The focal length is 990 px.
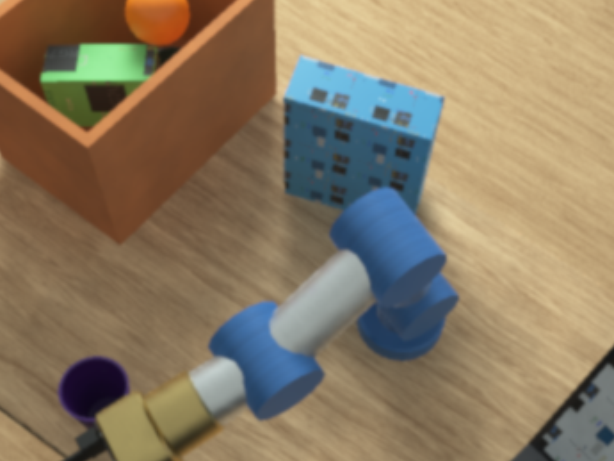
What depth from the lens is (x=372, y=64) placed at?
7.319 ft

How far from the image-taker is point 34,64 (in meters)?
1.231

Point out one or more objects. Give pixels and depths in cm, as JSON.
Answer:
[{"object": "cup", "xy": [91, 388], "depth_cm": 112.3}, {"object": "box", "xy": [95, 77], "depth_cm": 116.2}]

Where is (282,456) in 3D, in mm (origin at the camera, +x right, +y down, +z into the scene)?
(-28, 258, 1125)

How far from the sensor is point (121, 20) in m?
1.321

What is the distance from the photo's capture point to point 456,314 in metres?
1.212

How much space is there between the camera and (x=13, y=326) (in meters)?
1.198

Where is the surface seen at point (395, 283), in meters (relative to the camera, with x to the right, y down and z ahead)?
(0.085, 0.051, 0.935)

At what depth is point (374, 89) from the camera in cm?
111.3

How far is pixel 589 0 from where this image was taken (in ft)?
7.673

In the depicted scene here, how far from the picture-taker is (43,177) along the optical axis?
124.7cm
